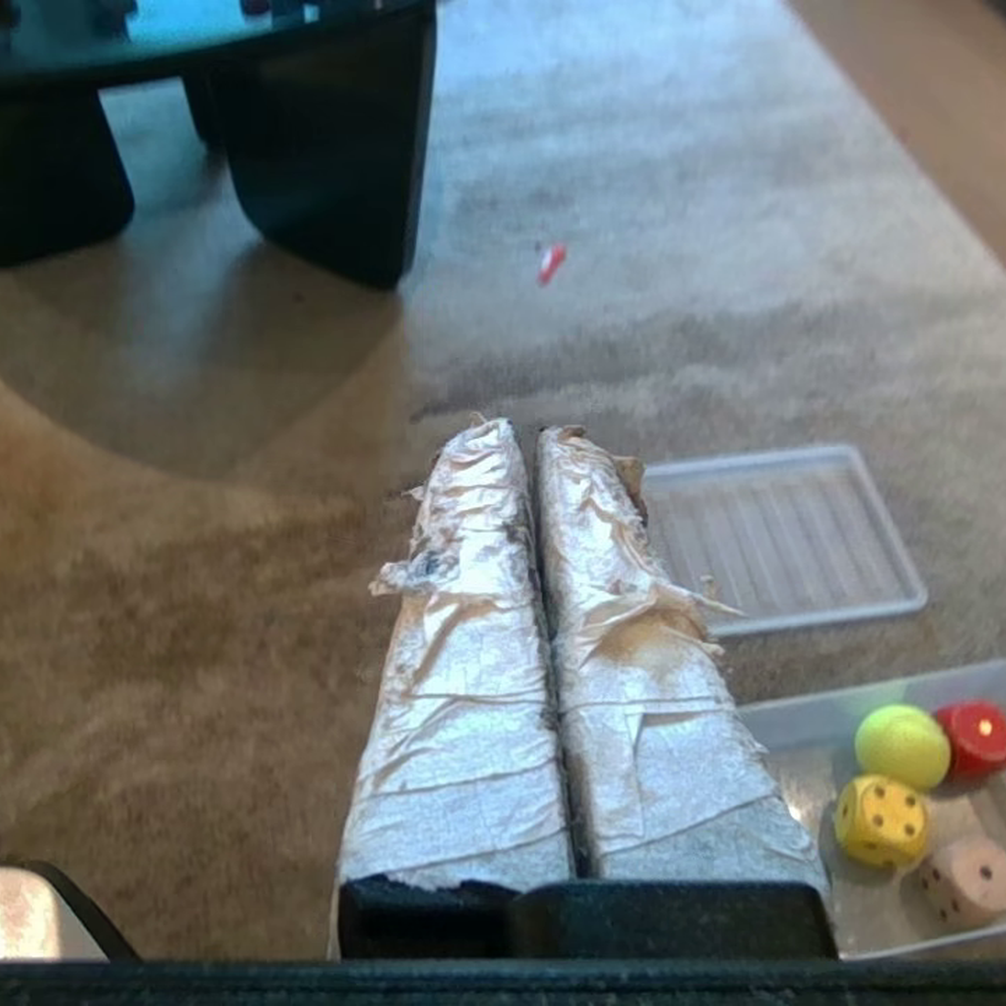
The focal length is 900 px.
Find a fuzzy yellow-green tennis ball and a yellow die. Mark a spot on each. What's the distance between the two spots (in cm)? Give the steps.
Fuzzy yellow-green tennis ball: at (901, 742), depth ≈ 67.2 cm
Yellow die: at (883, 819), depth ≈ 64.5 cm
Difference in the image plane ≈ 5.6 cm
Depth difference = 67.2 - 64.5 = 2.7 cm
Straight-line distance = √(difference in the image plane² + depth difference²) = √(5.6² + 2.7²) = 6.2 cm
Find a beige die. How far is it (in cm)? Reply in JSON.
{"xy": [970, 878], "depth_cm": 62.4}
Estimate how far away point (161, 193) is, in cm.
115.4
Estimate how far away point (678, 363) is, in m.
0.973
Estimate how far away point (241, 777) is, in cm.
72.6
